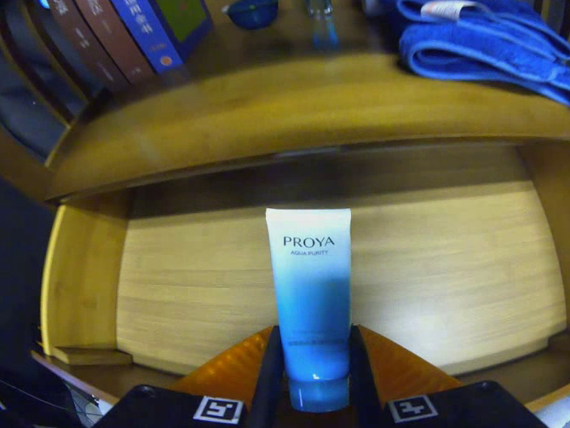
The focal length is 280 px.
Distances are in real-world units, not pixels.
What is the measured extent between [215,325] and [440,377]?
0.752ft

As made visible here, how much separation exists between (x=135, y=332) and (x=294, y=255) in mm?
274

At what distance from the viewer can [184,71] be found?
0.257 m

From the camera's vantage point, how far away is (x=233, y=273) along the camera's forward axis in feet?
0.894

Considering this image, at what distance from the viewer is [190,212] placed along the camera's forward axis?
31.4 cm

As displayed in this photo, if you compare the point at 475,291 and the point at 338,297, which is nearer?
the point at 338,297

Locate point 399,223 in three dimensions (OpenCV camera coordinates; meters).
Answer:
(0.109, 0.011, 0.252)

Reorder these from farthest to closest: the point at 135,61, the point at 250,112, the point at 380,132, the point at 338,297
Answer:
the point at 135,61 → the point at 250,112 → the point at 380,132 → the point at 338,297

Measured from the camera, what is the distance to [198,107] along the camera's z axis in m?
0.209

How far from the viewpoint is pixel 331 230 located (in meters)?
0.122

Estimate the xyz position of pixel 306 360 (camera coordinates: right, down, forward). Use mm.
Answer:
(8, 80, 116)

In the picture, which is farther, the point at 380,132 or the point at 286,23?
the point at 286,23

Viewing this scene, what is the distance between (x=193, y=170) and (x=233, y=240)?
12.7 cm

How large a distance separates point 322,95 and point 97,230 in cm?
28.2

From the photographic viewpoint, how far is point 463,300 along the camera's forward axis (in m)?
0.206

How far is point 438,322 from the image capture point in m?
0.205

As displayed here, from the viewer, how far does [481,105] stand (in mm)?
149

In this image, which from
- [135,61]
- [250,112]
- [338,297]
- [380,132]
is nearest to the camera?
[338,297]

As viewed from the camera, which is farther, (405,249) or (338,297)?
(405,249)

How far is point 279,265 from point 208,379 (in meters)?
0.065

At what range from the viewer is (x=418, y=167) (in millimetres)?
272

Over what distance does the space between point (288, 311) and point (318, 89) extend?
17.1 cm

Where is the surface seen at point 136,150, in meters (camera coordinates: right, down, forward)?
(-0.123, -0.059, 0.202)
